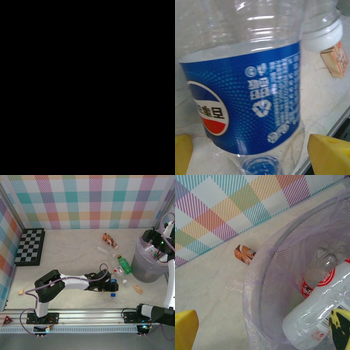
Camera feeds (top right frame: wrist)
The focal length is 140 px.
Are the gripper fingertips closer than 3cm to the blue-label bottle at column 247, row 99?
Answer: nope
